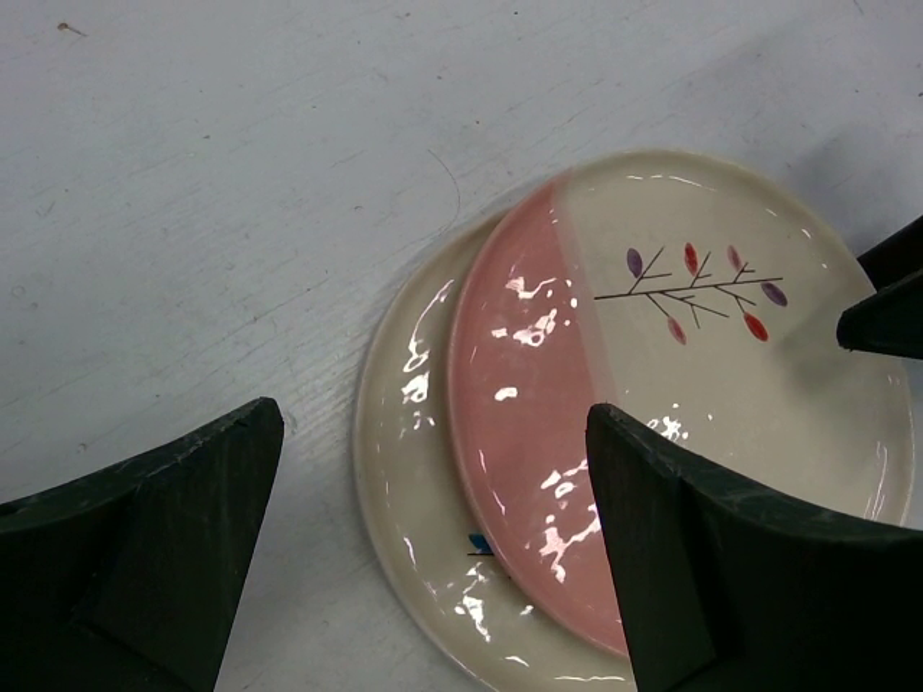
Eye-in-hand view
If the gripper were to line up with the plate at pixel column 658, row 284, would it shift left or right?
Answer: The plate at pixel column 658, row 284? right.
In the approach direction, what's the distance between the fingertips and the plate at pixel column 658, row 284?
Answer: Approx. 9 centimeters.
